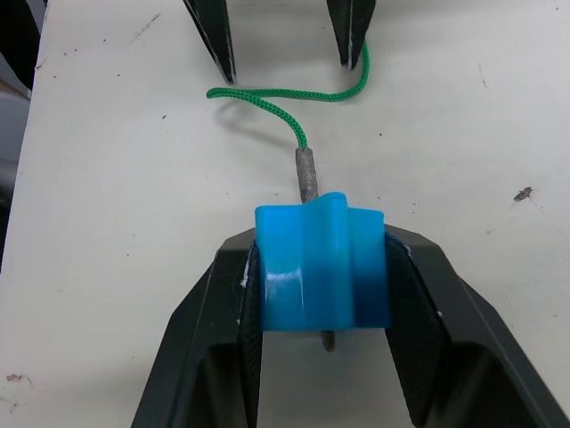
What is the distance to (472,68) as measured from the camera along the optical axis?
0.12 meters

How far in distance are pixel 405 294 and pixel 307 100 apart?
76 millimetres

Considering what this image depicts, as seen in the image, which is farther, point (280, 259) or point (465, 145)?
point (465, 145)

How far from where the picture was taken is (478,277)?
0.322 feet

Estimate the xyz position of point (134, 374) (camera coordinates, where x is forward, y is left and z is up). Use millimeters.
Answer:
(92, 40, -43)

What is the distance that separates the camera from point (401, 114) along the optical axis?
0.387ft

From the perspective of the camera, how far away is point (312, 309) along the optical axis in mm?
78

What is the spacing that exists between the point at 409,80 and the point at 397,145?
2.8 cm

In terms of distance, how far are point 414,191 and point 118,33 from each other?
13.0 cm

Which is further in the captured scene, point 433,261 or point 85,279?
point 85,279

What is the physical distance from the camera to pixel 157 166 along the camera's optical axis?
0.12 meters

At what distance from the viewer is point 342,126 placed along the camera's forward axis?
11.6cm

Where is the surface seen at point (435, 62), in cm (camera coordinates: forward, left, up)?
(12.6, -5.5, 5.4)

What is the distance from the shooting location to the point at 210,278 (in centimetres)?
7.0

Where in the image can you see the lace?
(279, 111)

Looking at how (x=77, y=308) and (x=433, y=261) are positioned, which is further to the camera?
(x=77, y=308)

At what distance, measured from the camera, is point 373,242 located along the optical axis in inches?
3.25

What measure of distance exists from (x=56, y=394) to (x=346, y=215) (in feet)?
0.29

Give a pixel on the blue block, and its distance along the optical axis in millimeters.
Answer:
(321, 264), 79 millimeters
